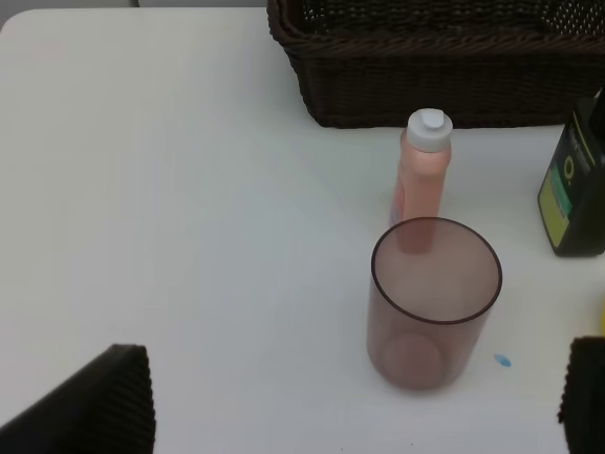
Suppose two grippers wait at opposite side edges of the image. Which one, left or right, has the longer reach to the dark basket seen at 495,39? left
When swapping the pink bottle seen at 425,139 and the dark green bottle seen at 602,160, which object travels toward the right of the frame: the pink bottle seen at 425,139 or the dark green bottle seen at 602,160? the pink bottle
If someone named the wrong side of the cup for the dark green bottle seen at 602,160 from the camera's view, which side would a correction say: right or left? right
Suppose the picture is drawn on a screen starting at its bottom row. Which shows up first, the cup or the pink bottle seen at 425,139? the cup
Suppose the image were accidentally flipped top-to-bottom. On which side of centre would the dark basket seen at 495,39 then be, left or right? right
